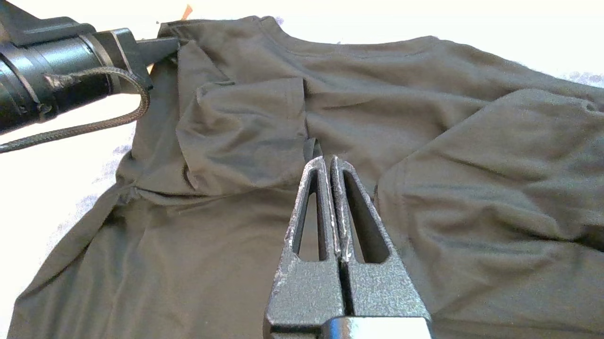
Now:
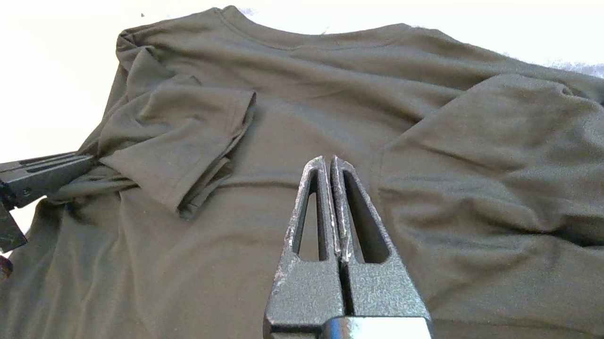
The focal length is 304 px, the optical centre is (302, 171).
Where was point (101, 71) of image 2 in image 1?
hidden
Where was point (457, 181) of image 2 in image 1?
[480, 189]
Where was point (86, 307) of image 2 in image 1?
[118, 300]
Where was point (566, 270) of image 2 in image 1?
[588, 276]
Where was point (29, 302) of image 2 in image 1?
[64, 293]
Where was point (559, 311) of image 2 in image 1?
[582, 315]
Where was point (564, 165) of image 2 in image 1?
[585, 177]
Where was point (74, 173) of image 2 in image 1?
moved
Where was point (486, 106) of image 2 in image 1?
[508, 119]
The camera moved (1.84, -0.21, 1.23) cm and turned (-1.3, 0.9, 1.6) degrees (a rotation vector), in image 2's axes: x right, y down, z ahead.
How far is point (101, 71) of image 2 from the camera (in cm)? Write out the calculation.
Same point in image 1: hidden, so can't triangulate
Estimated depth ≈ 39.5 cm
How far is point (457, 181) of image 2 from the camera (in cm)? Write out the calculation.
Same point in image 1: (480, 189)
Lens distortion: small
Corrected for the turn = (480, 189) rotated by (1.3, -0.9, -1.6) degrees = (474, 177)
Parallax in x = 474 - 457 = 17 px
Pixels from centre = 474 - 302 = 172 px
Depth = (focal length * move right - pixels from centre * move ahead) / parallax = (304 * 1.84 - 172 * 1.23) / 17 = (559.36 - 211.56) / 17 = 347.8 / 17 = 20.5 cm
